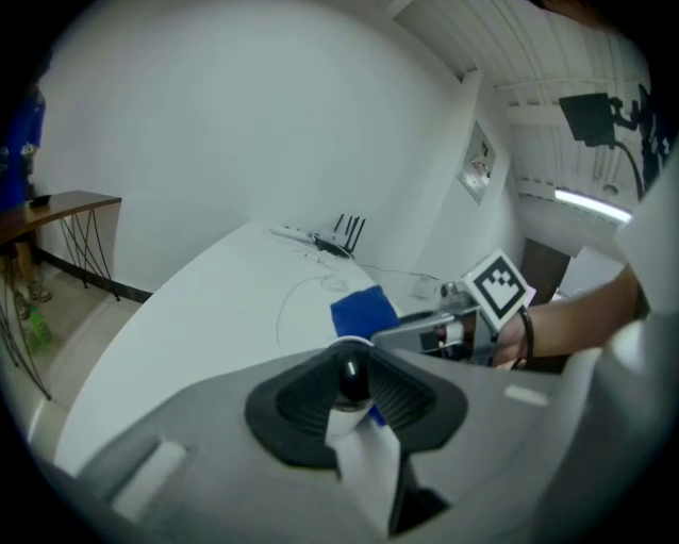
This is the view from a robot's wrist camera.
How far from the camera would you say point [325, 308] is? Roughly is fine. Answer in a sentence.
The z-distance from the camera to point [325, 308] is 360 mm.
Tell me the distance from the viewpoint to point [216, 214]. Roughly is fine. Answer in a sentence.
Measured from the camera, point [216, 214] is 743 mm away.
1500 mm: is point [262, 198] farther than that from the camera?
no
Give me the depth of point [386, 219]. Roughly is fine. Answer in a sentence.
Point [386, 219] sits 1080 mm from the camera.
So how far is point [364, 187] from point [454, 245]? Roughly is fine. Answer in a sentence.
The estimated distance from point [454, 245] to point [364, 187] is 878 mm.
What depth does the camera see point [454, 245] at? Roughly is fine. Answer in a sentence.
The depth at point [454, 245] is 1137 mm.
What depth does the camera see point [364, 187] at? Roughly is fine. Answer in a sentence.
Point [364, 187] is at a depth of 937 mm.
